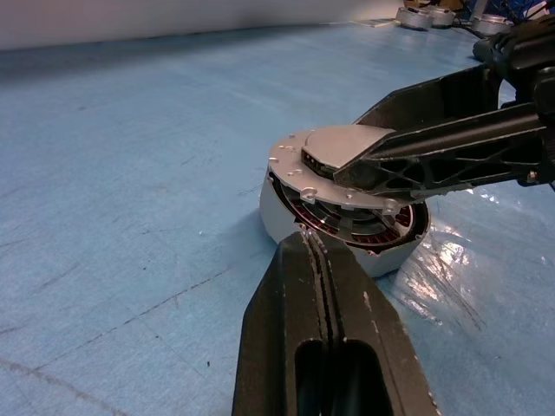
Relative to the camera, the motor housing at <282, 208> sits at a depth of 0.162 m.
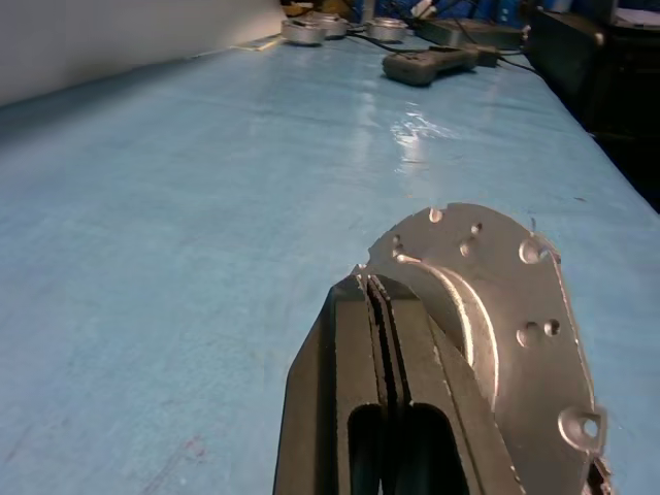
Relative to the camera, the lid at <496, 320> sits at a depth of 0.091 m.
